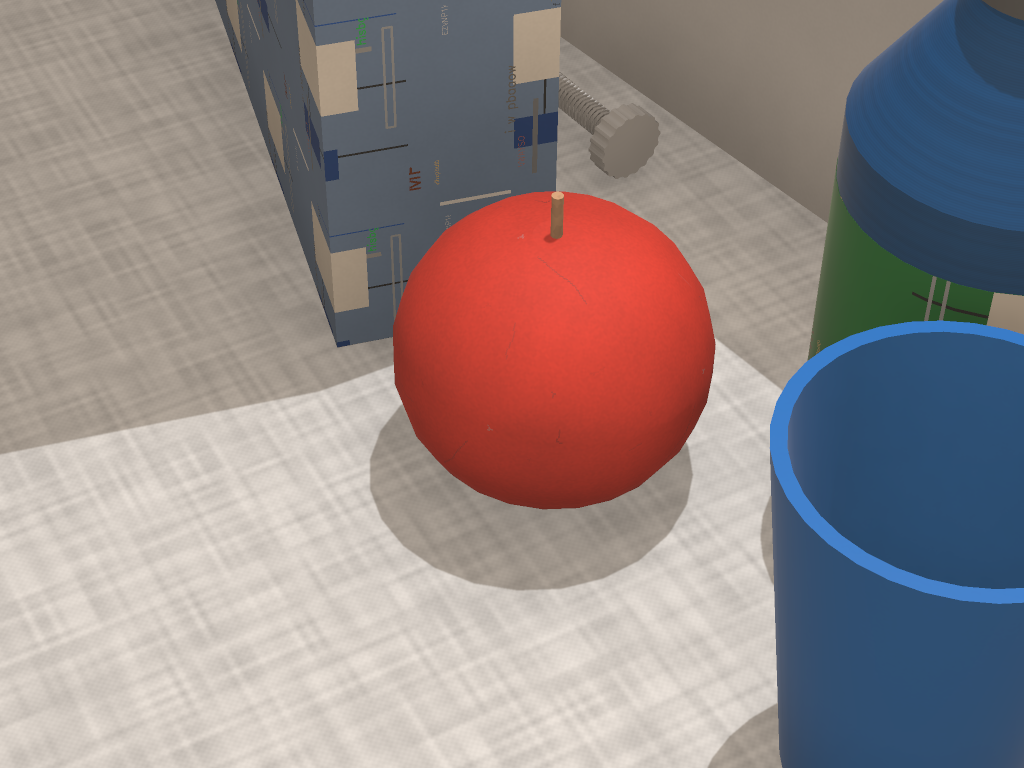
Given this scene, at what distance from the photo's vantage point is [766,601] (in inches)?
16.67

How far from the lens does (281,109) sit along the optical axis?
49.3 cm

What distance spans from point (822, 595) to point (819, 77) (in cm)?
19.7

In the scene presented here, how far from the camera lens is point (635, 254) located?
1.349 feet

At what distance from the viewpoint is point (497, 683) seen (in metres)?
0.407

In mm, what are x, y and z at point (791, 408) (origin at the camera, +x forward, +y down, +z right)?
(344, 4, 48)

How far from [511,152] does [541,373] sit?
0.075 meters

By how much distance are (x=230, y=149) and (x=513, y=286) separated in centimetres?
15.9

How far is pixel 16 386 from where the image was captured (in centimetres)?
46.9

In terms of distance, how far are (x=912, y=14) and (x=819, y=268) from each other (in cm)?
7.2

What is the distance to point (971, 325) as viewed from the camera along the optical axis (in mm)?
360

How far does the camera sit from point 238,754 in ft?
1.292

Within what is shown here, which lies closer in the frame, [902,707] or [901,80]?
[902,707]

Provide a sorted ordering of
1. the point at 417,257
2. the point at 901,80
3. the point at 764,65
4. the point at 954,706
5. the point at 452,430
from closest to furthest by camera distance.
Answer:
1. the point at 954,706
2. the point at 901,80
3. the point at 452,430
4. the point at 417,257
5. the point at 764,65

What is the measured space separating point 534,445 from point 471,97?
0.278ft

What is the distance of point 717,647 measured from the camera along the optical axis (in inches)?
16.31

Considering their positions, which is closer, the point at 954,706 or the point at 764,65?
the point at 954,706

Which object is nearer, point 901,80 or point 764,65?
point 901,80

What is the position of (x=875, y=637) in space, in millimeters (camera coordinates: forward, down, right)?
(329, 41, 59)

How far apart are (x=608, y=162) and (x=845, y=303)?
0.468 feet

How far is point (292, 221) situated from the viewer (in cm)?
51.5

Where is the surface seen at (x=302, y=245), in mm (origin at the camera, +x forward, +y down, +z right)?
(504, -35, -53)

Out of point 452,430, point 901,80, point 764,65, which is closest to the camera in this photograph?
point 901,80
